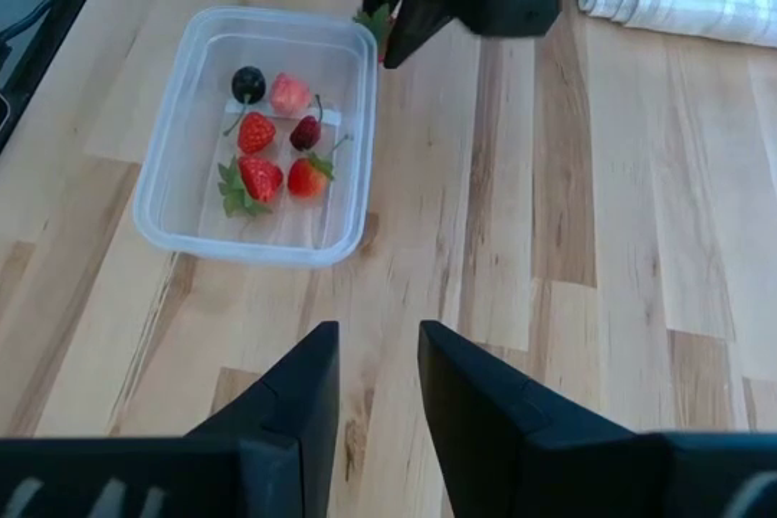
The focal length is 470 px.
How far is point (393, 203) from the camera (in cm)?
30.8
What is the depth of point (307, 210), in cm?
30.3
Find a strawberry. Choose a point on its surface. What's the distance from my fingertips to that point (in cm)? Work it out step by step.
Where the fingertips would meet: at (381, 342), depth ≈ 10.9 cm
Strawberry: at (251, 177), depth ≈ 29.6 cm
Forward = object depth - fingertip depth = 29.6 - 10.9 = 18.7 cm
Right of the fingertips ≈ -6.5 cm
Down from the fingertips ≈ -7.2 cm
Total distance = sqrt(forward^2 + right^2 + down^2) = sqrt(18.7^2 + (-6.5)^2 + (-7.2)^2) = 21.1 cm
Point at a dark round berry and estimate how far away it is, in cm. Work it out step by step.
Position in the image: (248, 85)
Edge pixels: (248, 66), (248, 102)
Apparent size = 102 - 66 = 36 px
True size ≈ 2.5 cm
Depth = focal length * true size / apparent size = 470 * 2.5 / 36 = 32.6 cm
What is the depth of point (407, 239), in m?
0.300
